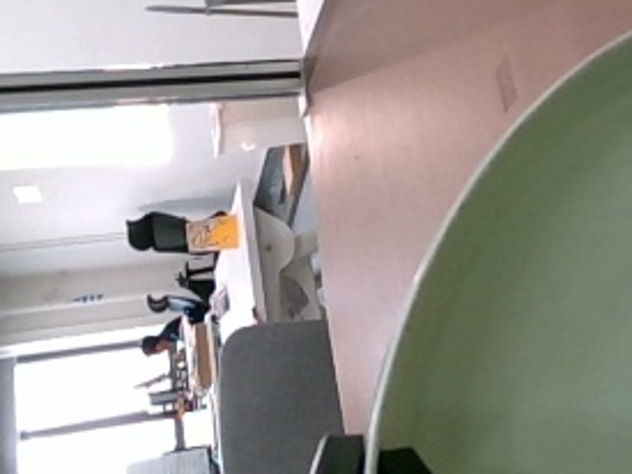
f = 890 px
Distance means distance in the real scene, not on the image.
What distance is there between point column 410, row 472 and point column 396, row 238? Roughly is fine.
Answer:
65 centimeters or so.
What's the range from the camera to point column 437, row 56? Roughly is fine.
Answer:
Somewhere near 62 centimeters.
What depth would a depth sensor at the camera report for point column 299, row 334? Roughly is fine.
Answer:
Depth: 141 centimeters.
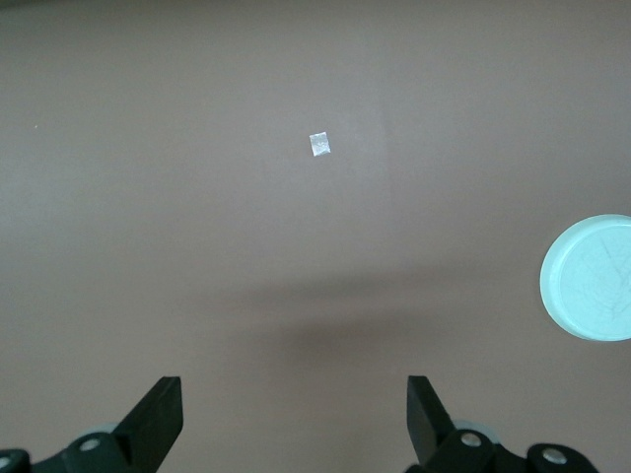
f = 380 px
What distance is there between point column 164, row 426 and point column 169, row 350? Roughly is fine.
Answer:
50 centimeters or so.
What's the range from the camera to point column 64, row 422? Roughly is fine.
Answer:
Somewhere near 62 centimeters.
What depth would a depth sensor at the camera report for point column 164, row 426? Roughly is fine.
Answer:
Depth: 14 centimeters.
